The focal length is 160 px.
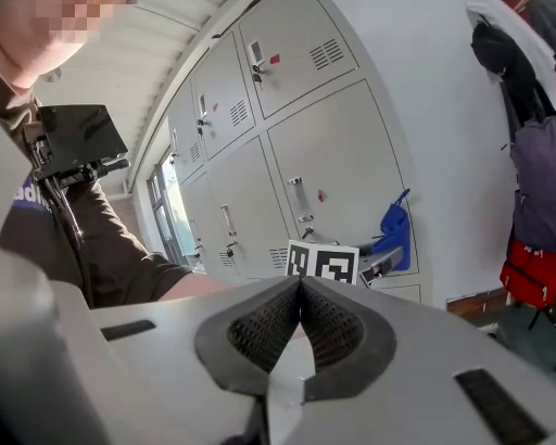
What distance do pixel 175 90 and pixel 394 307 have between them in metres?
2.28

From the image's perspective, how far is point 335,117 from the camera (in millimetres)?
280

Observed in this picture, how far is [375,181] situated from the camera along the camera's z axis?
275 millimetres

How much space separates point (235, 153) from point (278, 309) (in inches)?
18.91

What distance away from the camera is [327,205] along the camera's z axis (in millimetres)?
350

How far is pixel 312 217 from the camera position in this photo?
1.252 feet

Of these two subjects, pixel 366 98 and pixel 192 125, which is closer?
pixel 366 98

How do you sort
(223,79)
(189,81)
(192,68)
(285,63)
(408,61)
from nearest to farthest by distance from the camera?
(408,61) → (285,63) → (223,79) → (189,81) → (192,68)

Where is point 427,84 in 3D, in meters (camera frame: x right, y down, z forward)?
(0.308, -0.288, 0.183)

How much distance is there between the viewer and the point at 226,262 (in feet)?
2.19

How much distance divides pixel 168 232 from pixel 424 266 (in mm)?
3861

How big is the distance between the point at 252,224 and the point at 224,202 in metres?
0.14

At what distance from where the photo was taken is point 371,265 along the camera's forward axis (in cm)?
21.0

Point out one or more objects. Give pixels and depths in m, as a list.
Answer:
- lockers [285,143]: 0.366 m
- cloth [394,233]: 0.242 m

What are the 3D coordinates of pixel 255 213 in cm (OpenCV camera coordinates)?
(-6.6, -2.7, 48.6)

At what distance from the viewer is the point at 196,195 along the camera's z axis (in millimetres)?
677

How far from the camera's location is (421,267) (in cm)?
26.4

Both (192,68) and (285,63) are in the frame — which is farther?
(192,68)
